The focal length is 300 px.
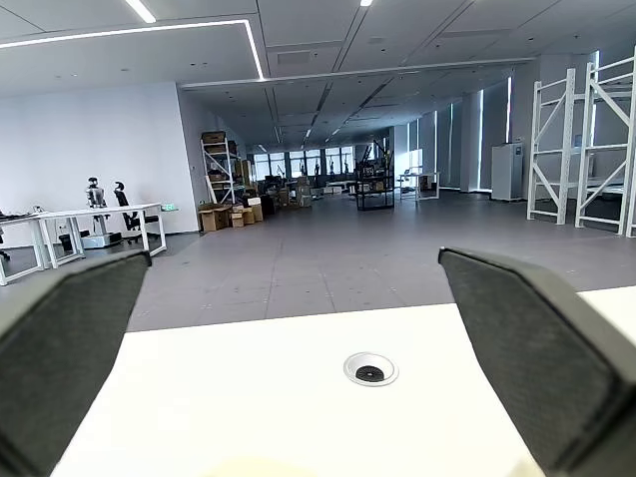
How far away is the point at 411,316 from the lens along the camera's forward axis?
1.486 feet

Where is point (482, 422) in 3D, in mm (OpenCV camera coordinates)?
(146, 163, 262)

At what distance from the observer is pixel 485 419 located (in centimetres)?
26.6

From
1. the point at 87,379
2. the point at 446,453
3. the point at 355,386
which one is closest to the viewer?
the point at 87,379

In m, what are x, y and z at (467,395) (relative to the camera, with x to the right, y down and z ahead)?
(0.148, 0.156, 0.294)

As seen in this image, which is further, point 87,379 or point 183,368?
point 183,368

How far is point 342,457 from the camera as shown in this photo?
0.24 meters

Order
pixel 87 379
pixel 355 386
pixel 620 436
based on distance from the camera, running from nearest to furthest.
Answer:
pixel 620 436, pixel 87 379, pixel 355 386

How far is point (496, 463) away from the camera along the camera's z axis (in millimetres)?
225

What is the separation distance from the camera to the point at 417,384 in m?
0.31

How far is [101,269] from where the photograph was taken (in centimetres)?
7.2

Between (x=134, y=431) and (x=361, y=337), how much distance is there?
27.3cm

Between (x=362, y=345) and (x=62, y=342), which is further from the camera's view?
(x=362, y=345)

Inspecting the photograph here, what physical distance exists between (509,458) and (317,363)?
202 millimetres

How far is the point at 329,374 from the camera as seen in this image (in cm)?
34.1

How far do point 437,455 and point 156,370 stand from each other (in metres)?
0.33

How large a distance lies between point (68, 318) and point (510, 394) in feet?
0.31

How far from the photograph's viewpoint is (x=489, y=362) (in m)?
0.07

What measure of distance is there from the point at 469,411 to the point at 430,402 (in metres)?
0.03

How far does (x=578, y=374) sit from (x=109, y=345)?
0.10 metres

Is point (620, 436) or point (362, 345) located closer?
point (620, 436)

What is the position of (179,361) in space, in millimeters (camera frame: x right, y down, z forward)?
(-181, 161, 386)

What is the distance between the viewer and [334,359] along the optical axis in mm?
365
